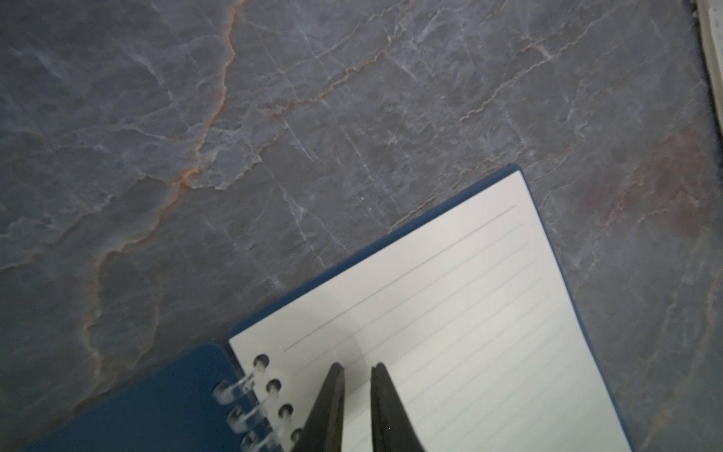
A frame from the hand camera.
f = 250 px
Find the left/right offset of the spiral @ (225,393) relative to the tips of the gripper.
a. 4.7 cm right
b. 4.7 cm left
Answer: b.
